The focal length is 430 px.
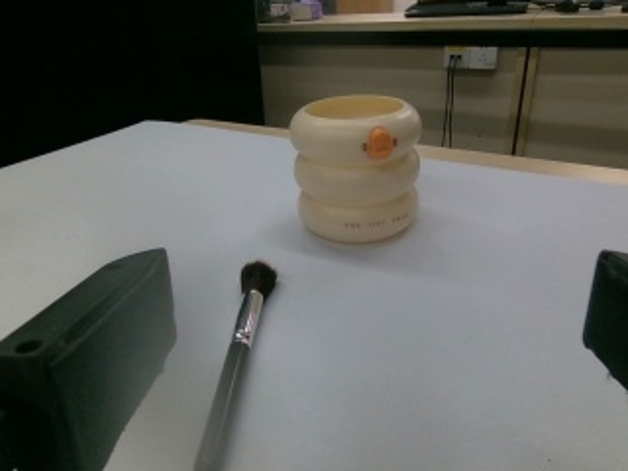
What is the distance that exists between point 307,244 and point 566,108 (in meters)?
1.39

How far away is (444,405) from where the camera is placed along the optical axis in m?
0.21

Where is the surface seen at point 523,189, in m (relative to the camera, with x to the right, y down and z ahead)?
(0.207, -0.046, 0.410)

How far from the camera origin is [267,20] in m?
2.03

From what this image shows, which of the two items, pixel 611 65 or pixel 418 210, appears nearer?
pixel 418 210

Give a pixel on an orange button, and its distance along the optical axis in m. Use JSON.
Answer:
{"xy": [377, 142], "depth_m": 0.294}

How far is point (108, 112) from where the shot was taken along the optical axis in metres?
1.29

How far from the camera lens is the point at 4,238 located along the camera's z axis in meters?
0.41

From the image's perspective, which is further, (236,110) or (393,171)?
(236,110)

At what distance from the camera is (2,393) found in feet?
0.19

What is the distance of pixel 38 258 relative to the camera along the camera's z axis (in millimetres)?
371

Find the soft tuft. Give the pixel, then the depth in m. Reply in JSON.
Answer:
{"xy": [258, 277], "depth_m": 0.293}

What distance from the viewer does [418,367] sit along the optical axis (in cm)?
23.0

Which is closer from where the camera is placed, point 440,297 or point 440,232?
point 440,297

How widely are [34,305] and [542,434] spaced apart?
12.94 inches

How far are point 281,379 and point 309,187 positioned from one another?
0.519 feet

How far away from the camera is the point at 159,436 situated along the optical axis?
0.685ft

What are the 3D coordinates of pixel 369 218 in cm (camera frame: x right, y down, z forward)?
(4.4, -1.3, 32.9)

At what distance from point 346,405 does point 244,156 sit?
1.335 feet
